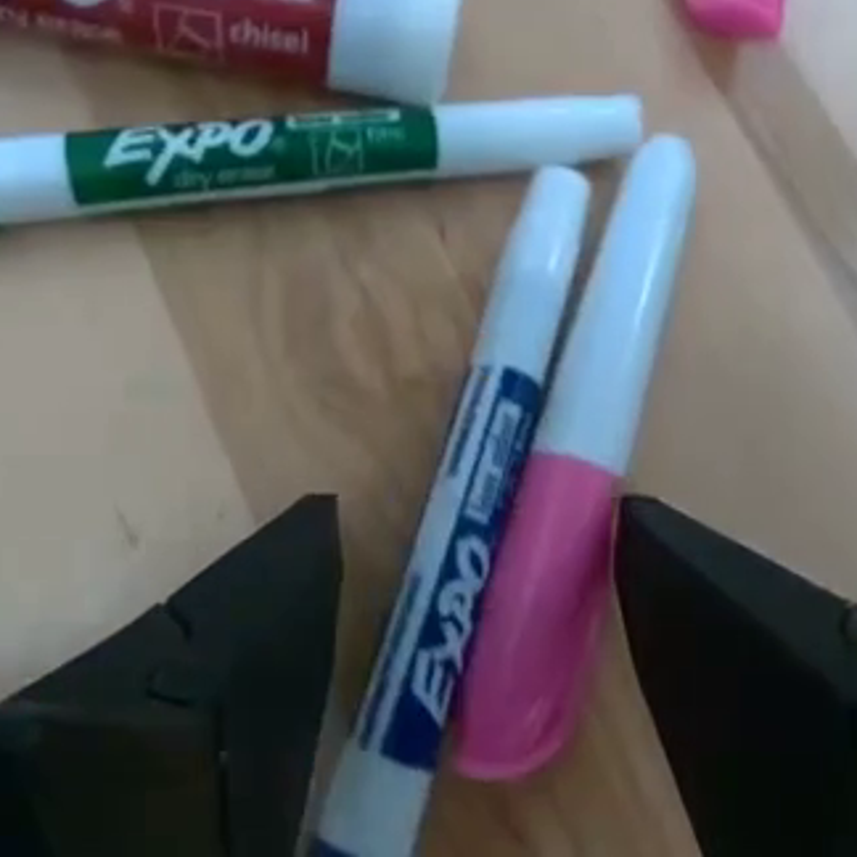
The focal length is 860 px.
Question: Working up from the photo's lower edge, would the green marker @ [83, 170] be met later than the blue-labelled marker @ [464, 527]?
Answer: yes

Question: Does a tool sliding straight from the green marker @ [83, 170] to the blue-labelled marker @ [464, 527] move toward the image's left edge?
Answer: no

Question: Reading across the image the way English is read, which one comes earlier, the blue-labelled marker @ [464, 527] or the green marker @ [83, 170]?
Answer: the green marker

